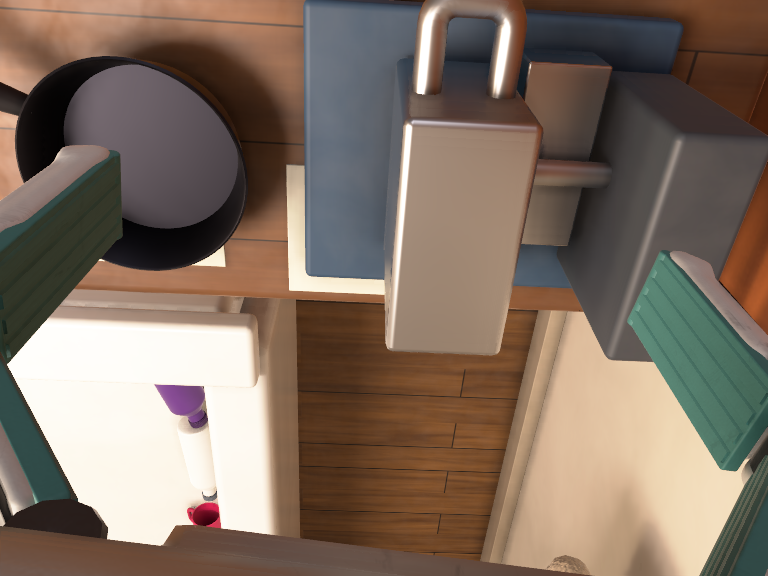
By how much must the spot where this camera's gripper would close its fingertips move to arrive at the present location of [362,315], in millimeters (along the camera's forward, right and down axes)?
(1423, -57, 83)

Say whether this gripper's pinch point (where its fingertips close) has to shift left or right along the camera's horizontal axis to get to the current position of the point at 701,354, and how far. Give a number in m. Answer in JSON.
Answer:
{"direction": "right", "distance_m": 0.072}

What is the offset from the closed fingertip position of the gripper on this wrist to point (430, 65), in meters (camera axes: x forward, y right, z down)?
(0.148, 0.021, -0.101)

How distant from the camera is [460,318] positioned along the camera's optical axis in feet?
1.16

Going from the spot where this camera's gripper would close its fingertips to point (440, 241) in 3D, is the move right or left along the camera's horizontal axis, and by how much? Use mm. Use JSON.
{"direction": "right", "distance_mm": 27}

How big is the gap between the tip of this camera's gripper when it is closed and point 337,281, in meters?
0.34

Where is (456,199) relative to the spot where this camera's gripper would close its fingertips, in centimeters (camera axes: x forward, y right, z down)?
(14.2, 3.4, -3.1)

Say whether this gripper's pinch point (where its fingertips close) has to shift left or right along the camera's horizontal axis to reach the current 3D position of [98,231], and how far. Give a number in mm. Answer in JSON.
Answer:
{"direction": "left", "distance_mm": 72}

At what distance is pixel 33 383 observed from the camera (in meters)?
1.52

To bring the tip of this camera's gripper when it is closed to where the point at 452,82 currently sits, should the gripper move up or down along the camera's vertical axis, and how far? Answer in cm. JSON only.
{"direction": "up", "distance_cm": 10.2}

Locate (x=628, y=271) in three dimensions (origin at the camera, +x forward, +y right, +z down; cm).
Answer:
(34.6, 13.5, -0.9)

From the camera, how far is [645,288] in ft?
0.58

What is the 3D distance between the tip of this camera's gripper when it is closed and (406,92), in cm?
18.3

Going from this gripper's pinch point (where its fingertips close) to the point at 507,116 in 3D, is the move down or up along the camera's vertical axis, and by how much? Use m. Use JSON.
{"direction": "up", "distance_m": 0.070}

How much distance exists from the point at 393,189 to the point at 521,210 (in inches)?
3.02

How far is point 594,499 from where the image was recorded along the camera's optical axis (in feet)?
4.18

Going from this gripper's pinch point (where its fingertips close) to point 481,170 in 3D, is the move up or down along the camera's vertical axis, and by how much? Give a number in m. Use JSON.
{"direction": "up", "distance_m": 0.044}

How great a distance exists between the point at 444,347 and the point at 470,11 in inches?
7.06

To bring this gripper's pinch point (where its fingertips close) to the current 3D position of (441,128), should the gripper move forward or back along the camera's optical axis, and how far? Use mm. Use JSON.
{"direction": "forward", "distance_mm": 123}

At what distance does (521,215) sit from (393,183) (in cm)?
7.9
